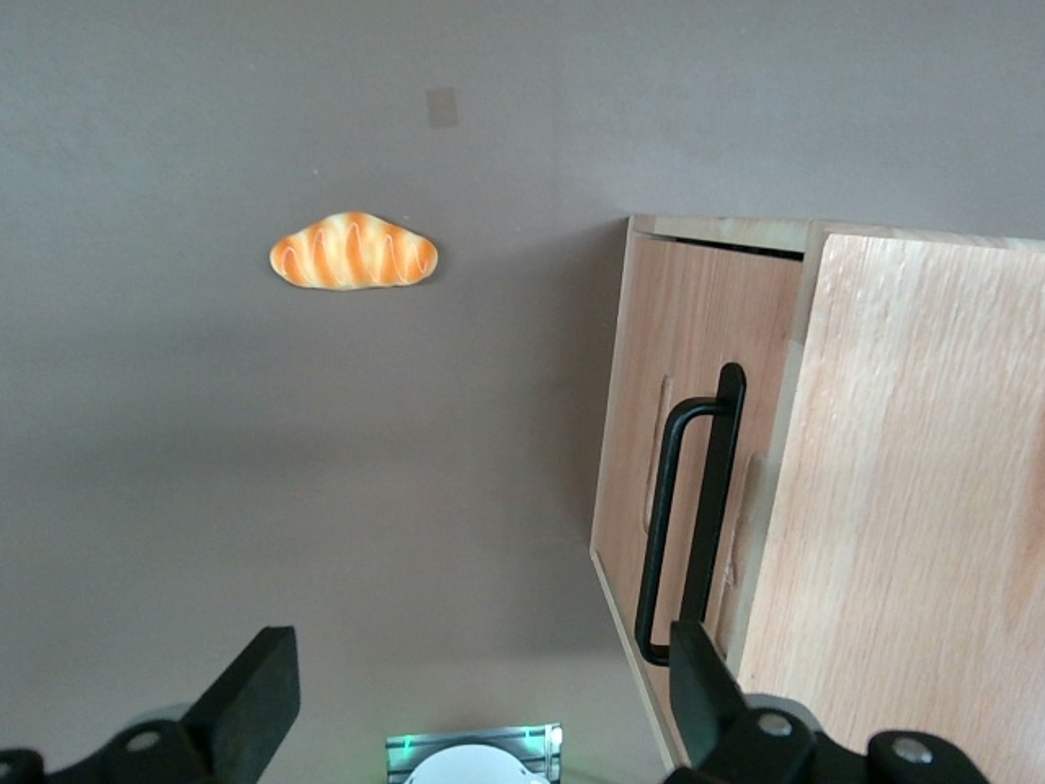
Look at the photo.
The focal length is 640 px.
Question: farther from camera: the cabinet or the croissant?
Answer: The croissant

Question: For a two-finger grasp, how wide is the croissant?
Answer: 6.1 centimetres

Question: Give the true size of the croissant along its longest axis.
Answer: 13.5 centimetres

